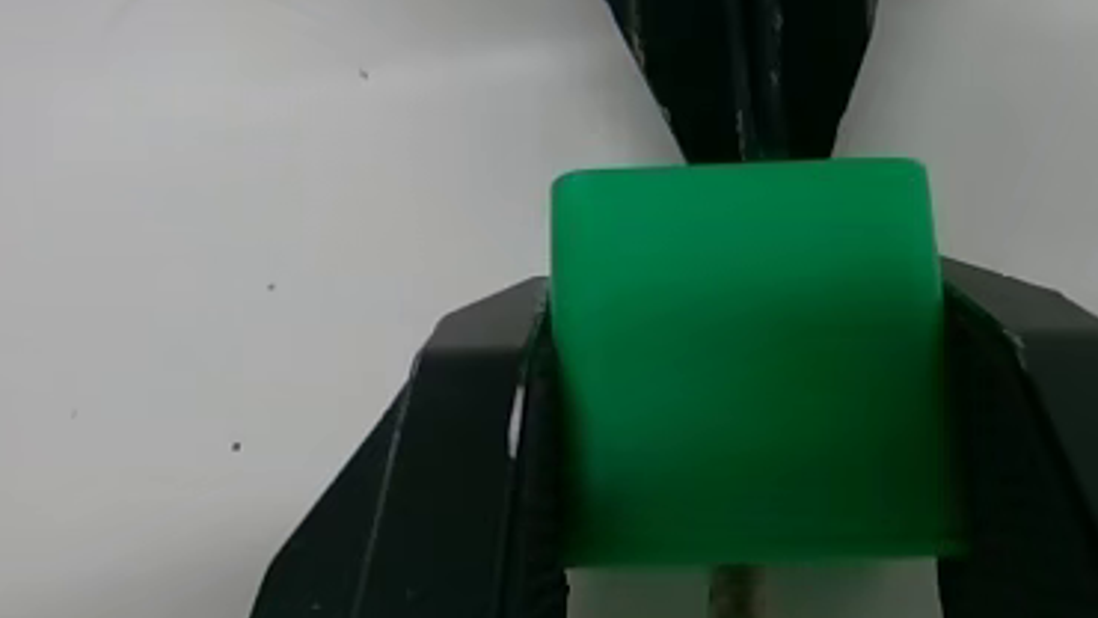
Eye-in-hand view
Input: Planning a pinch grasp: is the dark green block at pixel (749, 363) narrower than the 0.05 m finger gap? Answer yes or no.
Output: yes
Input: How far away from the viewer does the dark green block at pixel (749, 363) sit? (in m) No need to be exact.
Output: roughly 0.08 m
